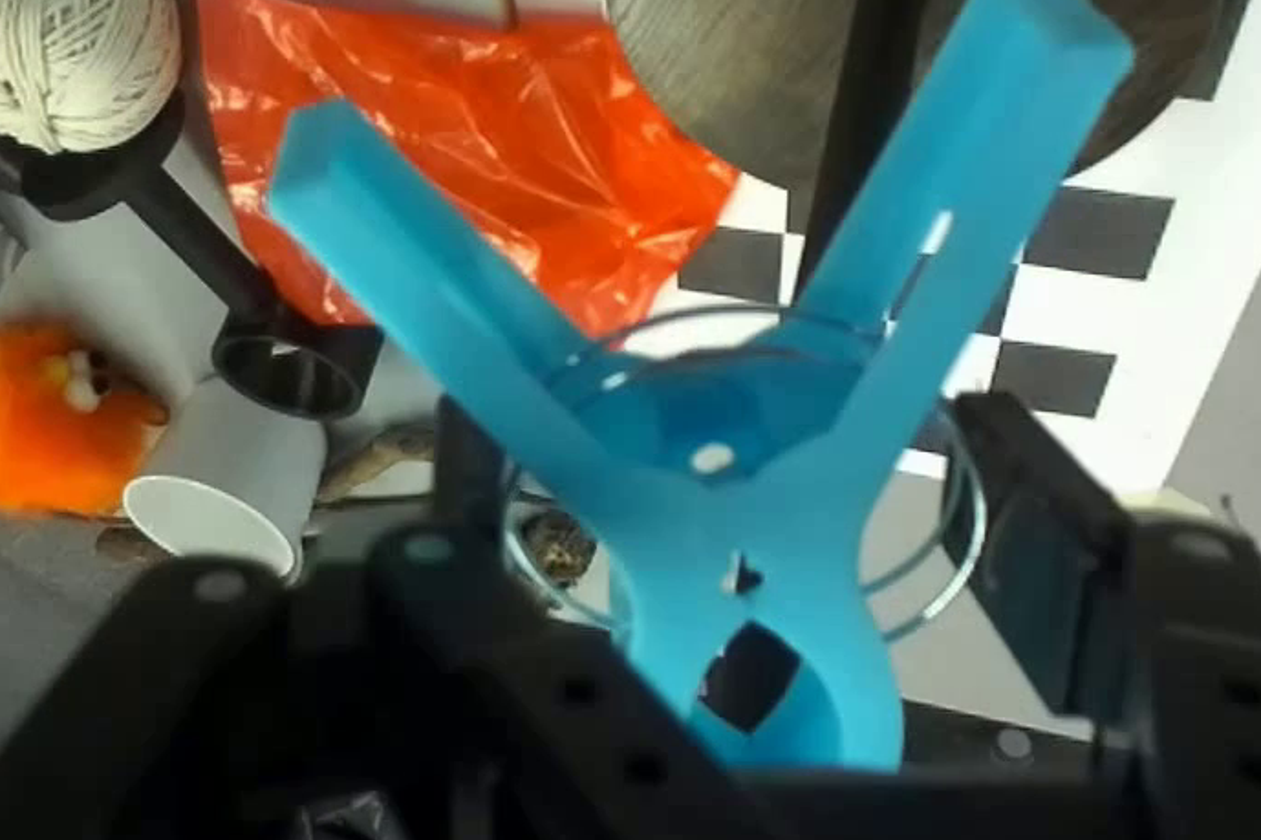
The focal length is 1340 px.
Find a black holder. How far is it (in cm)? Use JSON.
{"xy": [290, 357], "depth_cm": 59.6}
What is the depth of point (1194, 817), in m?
0.08
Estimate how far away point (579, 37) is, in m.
0.43
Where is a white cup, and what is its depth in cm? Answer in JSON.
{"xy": [227, 476], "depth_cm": 63.3}
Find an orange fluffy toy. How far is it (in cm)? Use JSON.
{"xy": [44, 420], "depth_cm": 67.4}
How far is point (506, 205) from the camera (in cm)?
48.1
